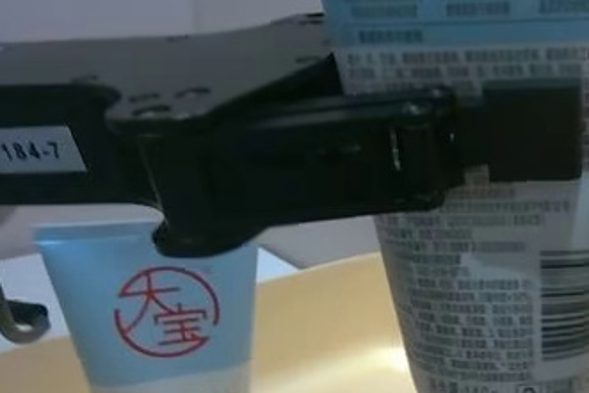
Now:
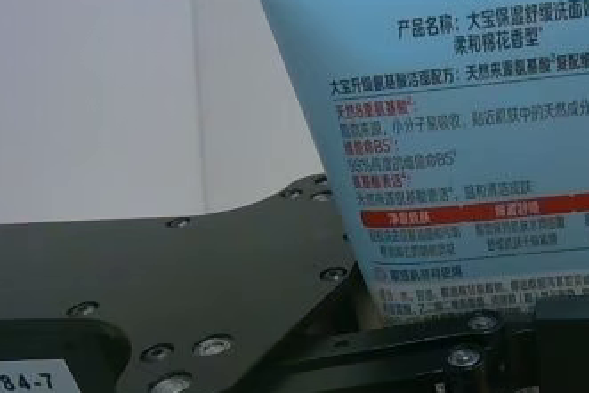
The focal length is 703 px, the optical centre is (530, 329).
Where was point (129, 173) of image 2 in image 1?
hidden
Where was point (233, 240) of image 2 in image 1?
[216, 55]
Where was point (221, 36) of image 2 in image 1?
out of view
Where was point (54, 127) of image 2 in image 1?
hidden
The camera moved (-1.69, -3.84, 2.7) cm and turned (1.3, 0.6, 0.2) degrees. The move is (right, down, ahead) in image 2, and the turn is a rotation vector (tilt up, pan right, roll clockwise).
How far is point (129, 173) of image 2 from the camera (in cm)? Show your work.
In image 1: hidden, so can't triangulate
Depth by eye ≈ 59.4 cm
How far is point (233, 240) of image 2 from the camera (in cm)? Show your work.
In image 1: (216, 55)
Lens distortion: small
With the camera's turn undone = (216, 55) rotated by (-1.3, -0.6, -0.2) degrees = (209, 73)
Shift in y = 73 - 240 = -167 px
Pixels from centre = 73 - 329 = -256 px
Depth = (focal length · move down - pixels from centre · move ahead) / shift = (703 · (-3.84) - (-256) · 2.7) / (-167) = (-2699.52 - (-691.2)) / (-167) = -2008.32 / (-167) = 12.0 cm
